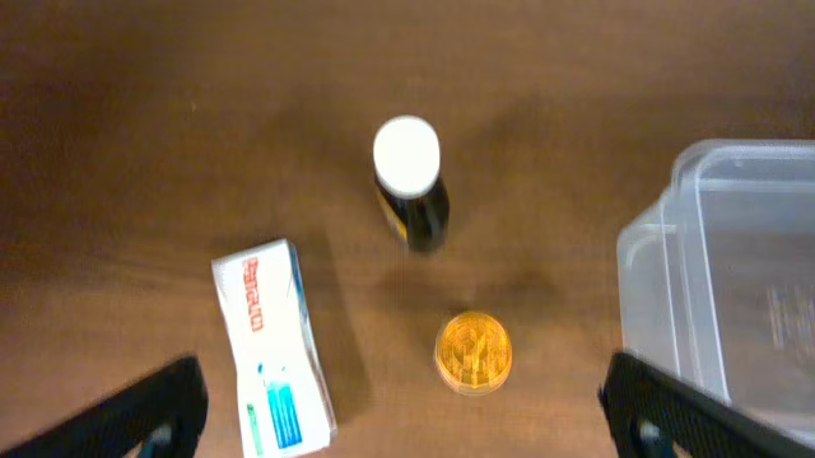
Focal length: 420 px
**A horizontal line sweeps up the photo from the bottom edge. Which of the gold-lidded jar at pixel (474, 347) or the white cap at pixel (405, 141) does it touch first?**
The gold-lidded jar

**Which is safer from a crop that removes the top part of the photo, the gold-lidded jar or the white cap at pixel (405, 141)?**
The gold-lidded jar

